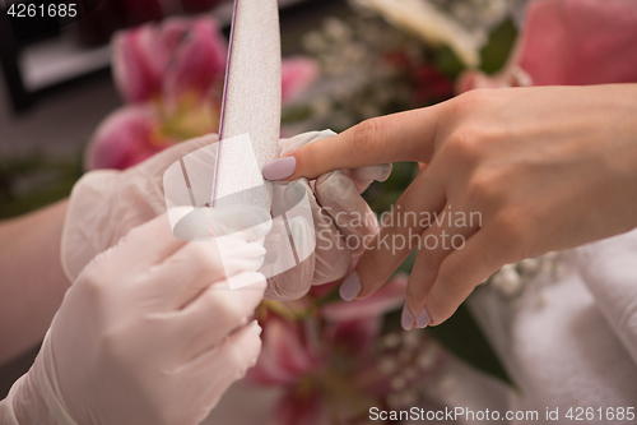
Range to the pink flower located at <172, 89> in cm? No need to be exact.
~32 centimeters
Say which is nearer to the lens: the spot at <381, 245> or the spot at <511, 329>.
the spot at <381, 245>
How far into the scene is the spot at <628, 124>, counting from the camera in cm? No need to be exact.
~20 centimeters
